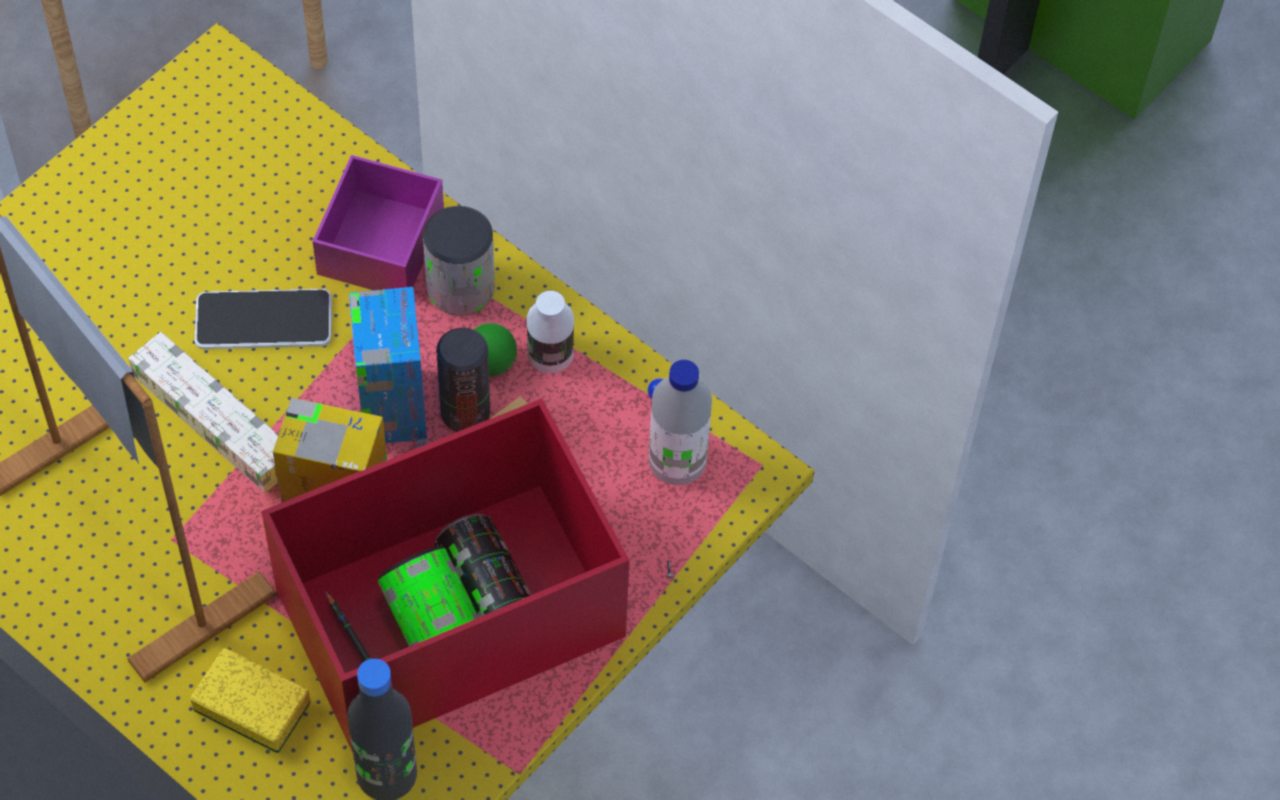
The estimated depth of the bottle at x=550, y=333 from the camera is 293 centimetres.
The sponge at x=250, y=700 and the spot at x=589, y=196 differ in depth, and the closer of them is the sponge at x=250, y=700.
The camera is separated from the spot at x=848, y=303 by 334 centimetres.
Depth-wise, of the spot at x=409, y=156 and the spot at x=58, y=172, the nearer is the spot at x=58, y=172.
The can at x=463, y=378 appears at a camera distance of 285 centimetres.
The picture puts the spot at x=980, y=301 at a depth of 313 centimetres.
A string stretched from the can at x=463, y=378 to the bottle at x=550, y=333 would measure 13 centimetres.
